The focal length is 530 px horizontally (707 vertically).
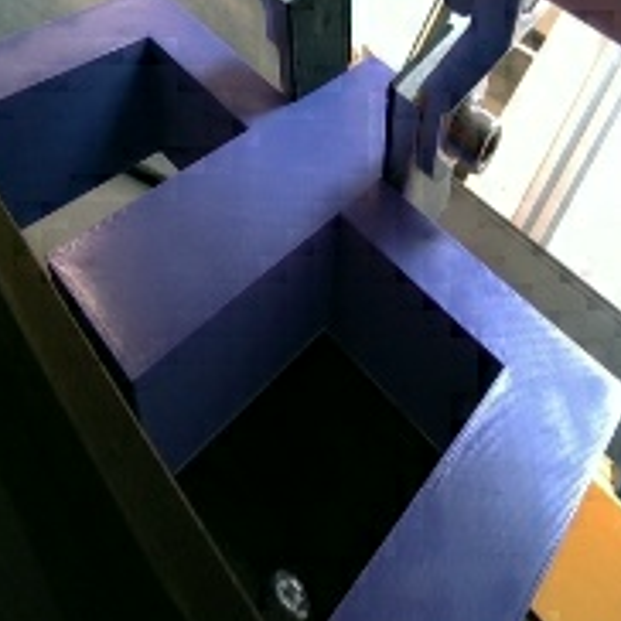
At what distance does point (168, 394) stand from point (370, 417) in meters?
0.057

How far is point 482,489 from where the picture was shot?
0.284 ft

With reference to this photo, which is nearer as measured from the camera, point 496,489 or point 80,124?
point 496,489

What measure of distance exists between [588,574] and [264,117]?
193 mm

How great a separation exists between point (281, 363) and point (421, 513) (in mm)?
52

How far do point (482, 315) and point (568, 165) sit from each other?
57.4 cm

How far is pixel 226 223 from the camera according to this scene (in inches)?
4.41

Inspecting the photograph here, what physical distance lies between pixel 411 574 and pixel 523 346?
1.73 inches

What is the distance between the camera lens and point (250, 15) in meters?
0.501

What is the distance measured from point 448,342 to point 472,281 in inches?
0.45

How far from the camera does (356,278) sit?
12.2 cm

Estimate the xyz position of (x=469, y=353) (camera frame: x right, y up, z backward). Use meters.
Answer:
(0.032, -0.006, -0.106)

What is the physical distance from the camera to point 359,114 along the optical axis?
5.42 inches

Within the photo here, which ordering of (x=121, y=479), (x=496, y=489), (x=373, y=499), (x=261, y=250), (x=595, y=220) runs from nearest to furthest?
(x=121, y=479) < (x=496, y=489) < (x=261, y=250) < (x=373, y=499) < (x=595, y=220)

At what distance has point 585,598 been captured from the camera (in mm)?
217

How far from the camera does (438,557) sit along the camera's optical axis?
80 mm

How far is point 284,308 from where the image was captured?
11.7 centimetres

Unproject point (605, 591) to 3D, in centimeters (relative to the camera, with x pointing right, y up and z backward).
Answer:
(12.0, -8.6, -21.4)

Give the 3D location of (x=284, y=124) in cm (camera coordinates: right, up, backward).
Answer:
(-0.6, 3.5, -13.2)

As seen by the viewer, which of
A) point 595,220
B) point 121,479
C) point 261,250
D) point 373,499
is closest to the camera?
point 121,479

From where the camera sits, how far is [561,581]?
22.2cm

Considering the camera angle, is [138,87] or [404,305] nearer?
[404,305]

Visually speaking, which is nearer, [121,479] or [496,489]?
[121,479]
